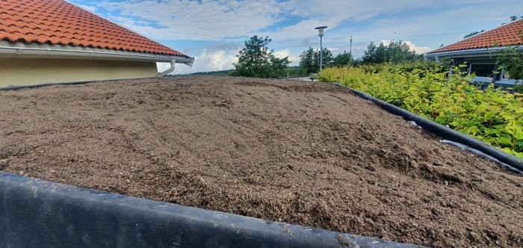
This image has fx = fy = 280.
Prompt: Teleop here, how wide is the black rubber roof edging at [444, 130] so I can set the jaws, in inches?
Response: 5.0 in

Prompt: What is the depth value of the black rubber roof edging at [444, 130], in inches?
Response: 146.2 in

